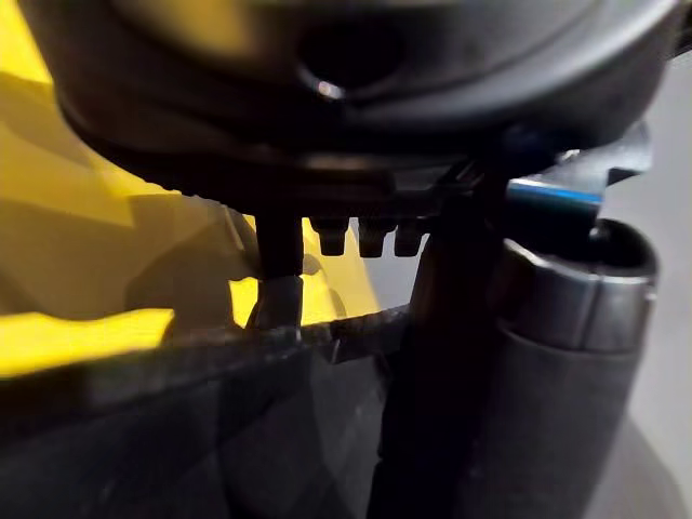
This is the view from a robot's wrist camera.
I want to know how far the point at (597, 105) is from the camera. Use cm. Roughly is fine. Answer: 5 centimetres.
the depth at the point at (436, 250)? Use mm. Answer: 63 millimetres.
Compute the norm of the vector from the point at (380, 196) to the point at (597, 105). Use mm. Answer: 36 millimetres.
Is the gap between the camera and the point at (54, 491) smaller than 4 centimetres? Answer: No.
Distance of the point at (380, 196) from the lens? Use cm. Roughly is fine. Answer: 6 centimetres.
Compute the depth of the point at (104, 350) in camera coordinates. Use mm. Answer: 71 millimetres.
